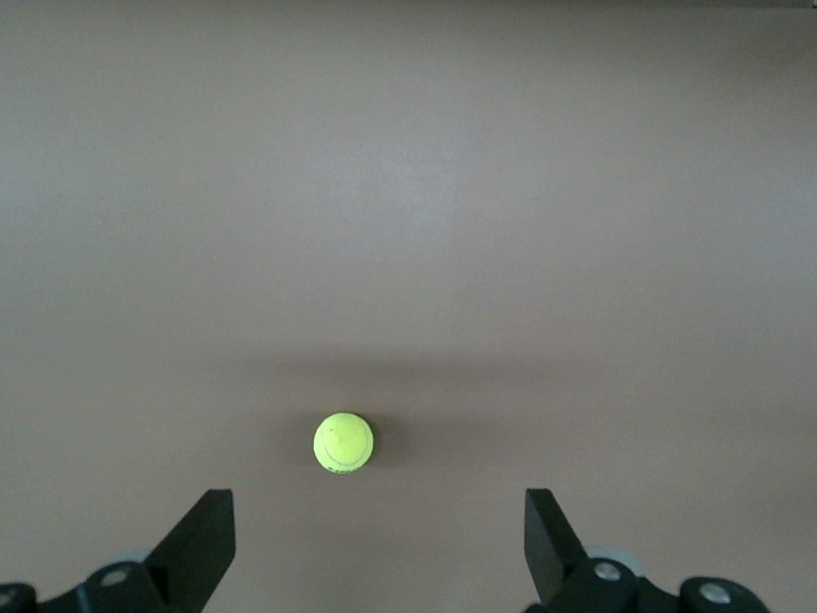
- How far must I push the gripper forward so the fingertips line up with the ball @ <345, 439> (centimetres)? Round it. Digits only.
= 36
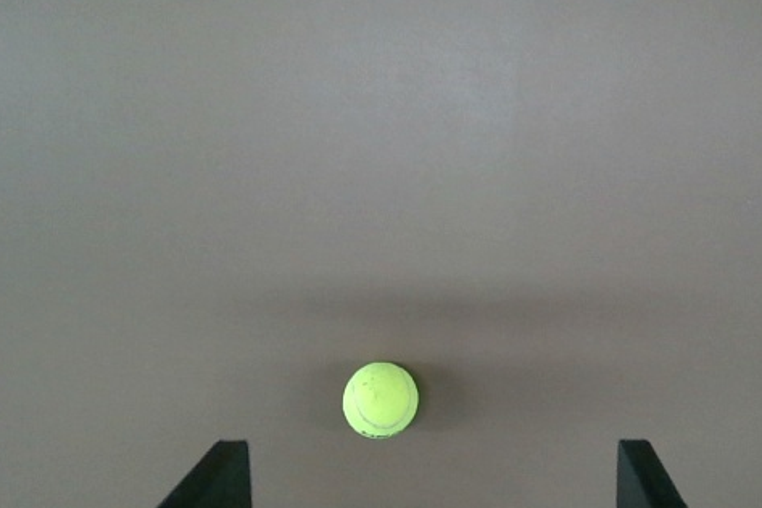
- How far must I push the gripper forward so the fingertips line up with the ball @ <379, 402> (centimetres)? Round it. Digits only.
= 36
